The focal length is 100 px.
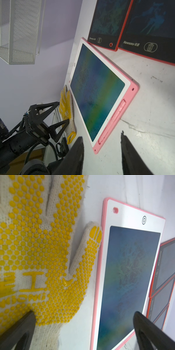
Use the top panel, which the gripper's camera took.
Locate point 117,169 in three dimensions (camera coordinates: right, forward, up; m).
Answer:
(0.057, 0.182, -0.144)

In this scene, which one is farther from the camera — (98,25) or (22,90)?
(22,90)

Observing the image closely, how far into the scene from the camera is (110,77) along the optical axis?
0.688 ft

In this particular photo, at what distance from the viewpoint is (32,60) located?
0.34 meters

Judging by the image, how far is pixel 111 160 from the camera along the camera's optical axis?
0.20 meters

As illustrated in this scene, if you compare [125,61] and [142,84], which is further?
[125,61]

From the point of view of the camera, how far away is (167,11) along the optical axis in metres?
0.12

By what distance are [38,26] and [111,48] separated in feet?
0.77

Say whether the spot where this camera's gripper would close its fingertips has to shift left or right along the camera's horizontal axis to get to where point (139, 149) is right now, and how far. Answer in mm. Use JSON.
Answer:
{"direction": "right", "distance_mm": 67}

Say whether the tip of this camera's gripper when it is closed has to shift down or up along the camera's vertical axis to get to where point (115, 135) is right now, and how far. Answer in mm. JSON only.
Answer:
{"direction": "down", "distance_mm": 40}

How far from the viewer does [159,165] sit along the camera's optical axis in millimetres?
120

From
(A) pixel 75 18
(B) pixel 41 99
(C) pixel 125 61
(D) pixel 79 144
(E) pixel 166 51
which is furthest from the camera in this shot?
(B) pixel 41 99

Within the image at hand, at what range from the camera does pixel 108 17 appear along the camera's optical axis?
0.23 m

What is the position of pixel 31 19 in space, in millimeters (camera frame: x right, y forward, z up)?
(-148, 284, 170)

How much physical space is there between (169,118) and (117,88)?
94mm

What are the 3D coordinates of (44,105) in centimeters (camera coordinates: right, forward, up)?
(-13.3, 33.4, -5.2)

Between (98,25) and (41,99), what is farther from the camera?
(41,99)

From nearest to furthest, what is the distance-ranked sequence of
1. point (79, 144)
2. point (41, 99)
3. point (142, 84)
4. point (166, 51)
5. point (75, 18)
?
point (79, 144) → point (166, 51) → point (142, 84) → point (75, 18) → point (41, 99)

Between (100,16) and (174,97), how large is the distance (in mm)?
253

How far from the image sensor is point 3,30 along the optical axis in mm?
356

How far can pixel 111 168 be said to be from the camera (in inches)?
7.68

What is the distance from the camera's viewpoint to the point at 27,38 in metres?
0.30

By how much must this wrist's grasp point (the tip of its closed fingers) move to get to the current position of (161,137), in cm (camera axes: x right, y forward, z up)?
(8.4, 2.4, -1.3)

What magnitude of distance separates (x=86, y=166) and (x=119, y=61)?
0.27m

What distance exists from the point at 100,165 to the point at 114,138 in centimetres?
8.0

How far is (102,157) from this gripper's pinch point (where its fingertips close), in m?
0.16

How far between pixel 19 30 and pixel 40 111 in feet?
0.70
